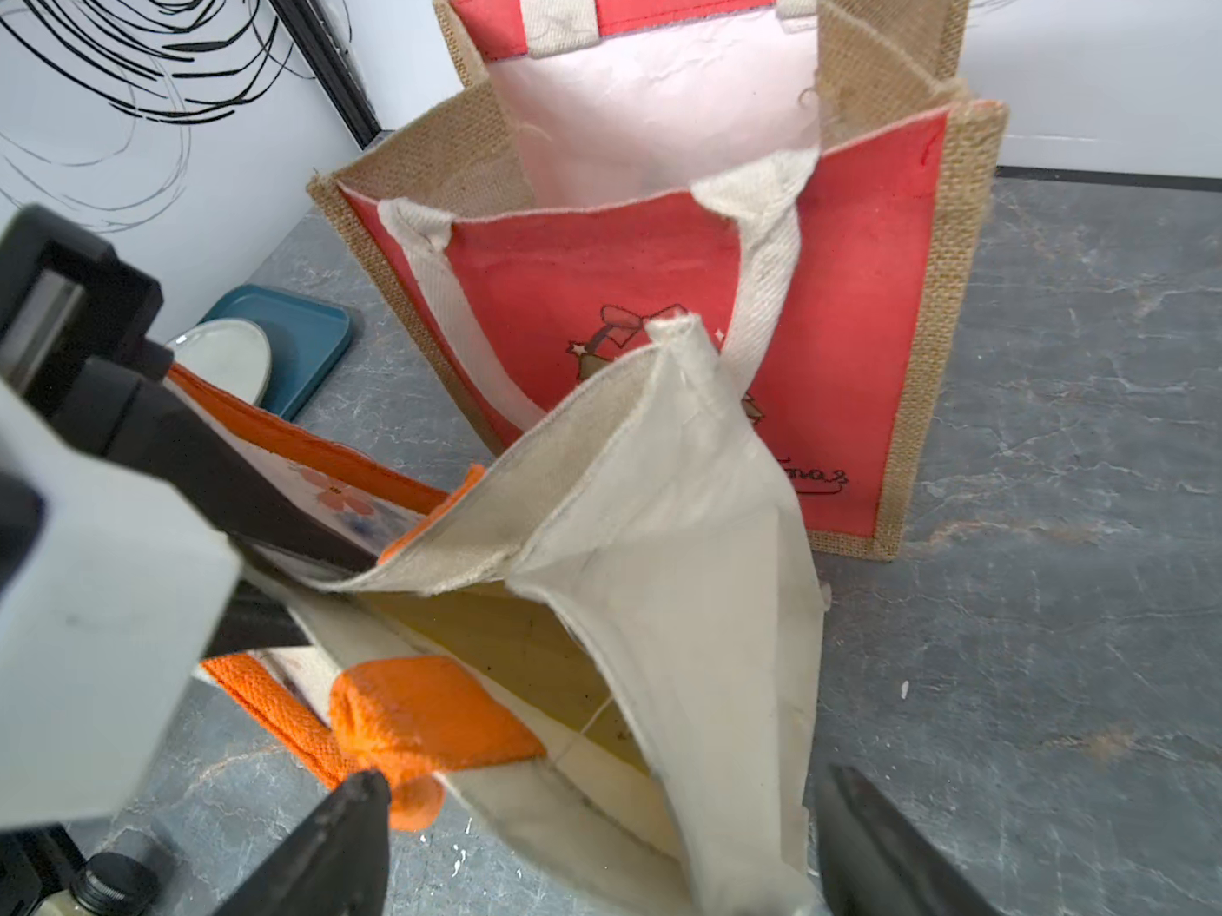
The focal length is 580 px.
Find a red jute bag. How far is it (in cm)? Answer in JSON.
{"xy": [699, 121], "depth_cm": 31.5}
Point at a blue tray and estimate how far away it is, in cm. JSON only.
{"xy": [311, 331], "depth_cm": 60.7}
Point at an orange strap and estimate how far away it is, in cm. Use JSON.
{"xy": [421, 725], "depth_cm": 12.4}
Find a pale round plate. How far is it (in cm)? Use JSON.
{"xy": [224, 349], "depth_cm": 60.7}
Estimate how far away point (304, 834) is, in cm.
7.7
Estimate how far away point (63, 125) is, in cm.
58.7
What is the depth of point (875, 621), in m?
0.326
